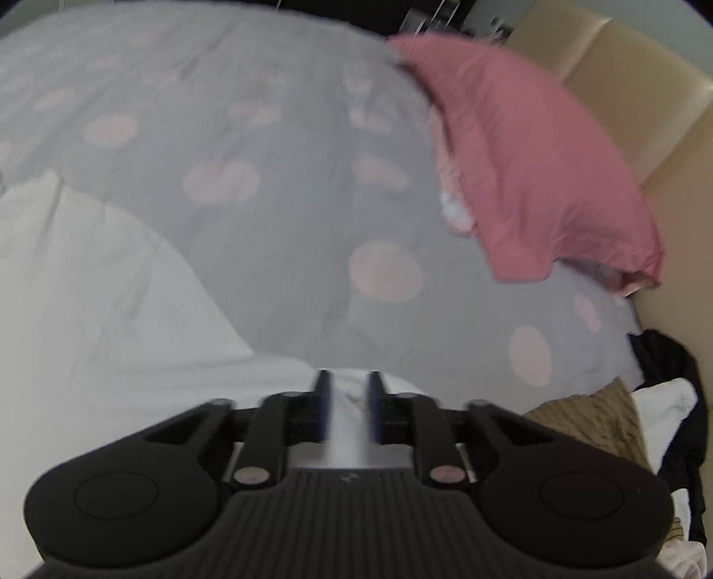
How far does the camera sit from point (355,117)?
34.4 cm
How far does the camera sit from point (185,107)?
26.7 cm
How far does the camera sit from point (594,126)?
29.2 cm
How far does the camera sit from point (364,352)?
19.1 cm
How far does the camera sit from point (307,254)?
21.6 cm
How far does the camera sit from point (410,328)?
21.0 cm
